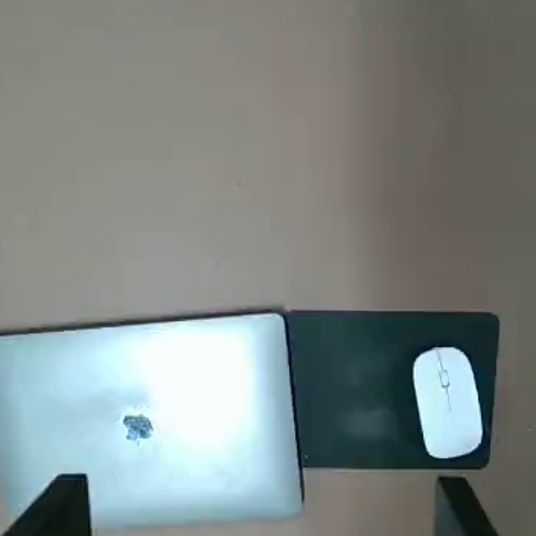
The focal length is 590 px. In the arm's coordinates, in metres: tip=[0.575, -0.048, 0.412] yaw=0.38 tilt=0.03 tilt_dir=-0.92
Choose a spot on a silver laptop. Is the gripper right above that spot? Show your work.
Silver laptop: pixel (175, 417)
Spot straight below the gripper: (292, 277)
Gap right in the picture ~ -0.115 m
Gap up in the picture ~ -0.136 m
Picture right, in the arm's axes = (cos(yaw), sin(yaw)) = (cos(0.38), sin(0.38)) = (0.929, 0.371)
Picture up, in the arm's axes = (-sin(yaw), cos(yaw)) = (-0.371, 0.929)
Move = gap right * picture right + gap up * picture up = -0.115 * (0.929, 0.371) + (-0.136) * (-0.371, 0.929) = (-0.056, -0.169) m
New position = tip + move = (0.575, -0.048) + (-0.056, -0.169) = (0.519, -0.217) m
Distance to move = sqrt((-0.056)**2 + (-0.169)**2) = 0.178 m
Lined up (within 0.02 m)? 0.178 >= 0.02, so no
